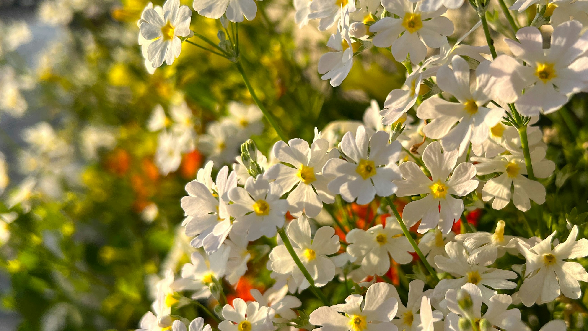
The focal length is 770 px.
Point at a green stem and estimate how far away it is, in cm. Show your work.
Location: (412, 240)
Edges: (386, 197), (437, 282)
Apparent size = √((437 - 386)² + (282 - 197)²) = 99 px
Real size ≈ 2.4 cm
Depth = focal length × real size / apparent size = 770 × 2.4 / 99 = 18.7 cm
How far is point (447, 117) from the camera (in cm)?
17.9
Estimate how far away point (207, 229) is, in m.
0.19
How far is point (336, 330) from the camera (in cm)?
18.4
